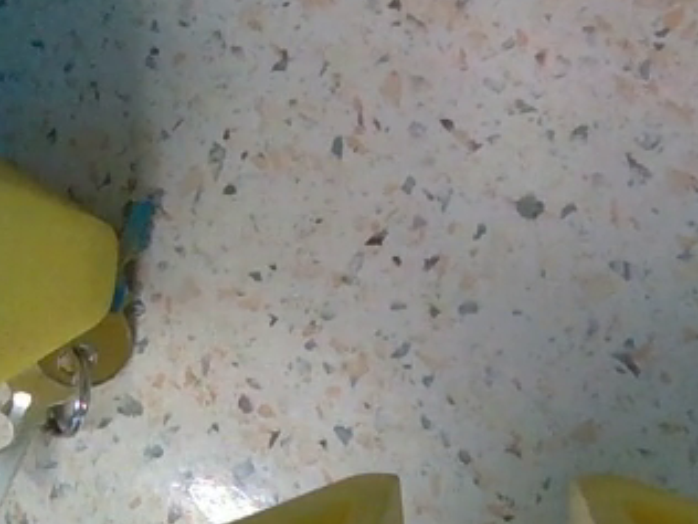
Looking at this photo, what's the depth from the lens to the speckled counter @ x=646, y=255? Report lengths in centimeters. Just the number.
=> 11.0
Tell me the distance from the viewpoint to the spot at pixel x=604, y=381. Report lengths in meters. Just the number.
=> 0.111
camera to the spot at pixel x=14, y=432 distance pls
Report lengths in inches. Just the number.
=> 6.0
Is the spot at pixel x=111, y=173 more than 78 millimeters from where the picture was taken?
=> yes
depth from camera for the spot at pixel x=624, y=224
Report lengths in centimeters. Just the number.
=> 11.1
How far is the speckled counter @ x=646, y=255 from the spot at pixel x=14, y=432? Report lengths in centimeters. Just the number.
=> 10.5
